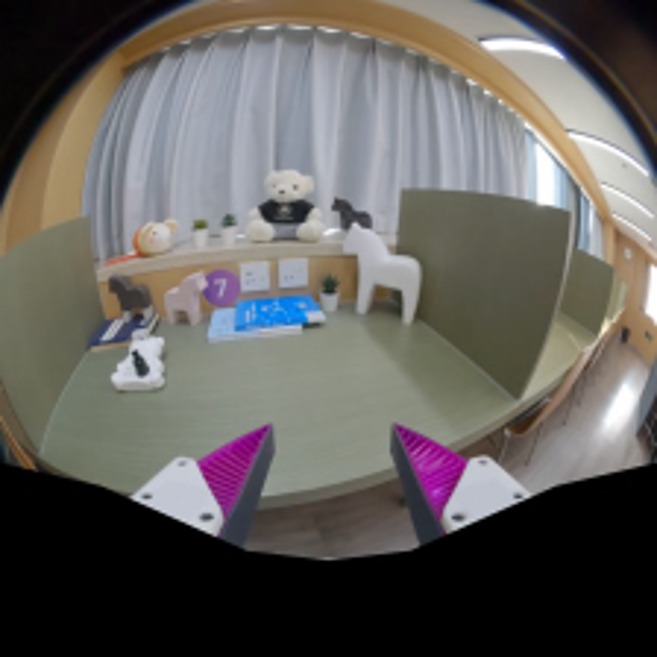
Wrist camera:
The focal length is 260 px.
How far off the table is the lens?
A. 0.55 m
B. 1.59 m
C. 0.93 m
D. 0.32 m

D

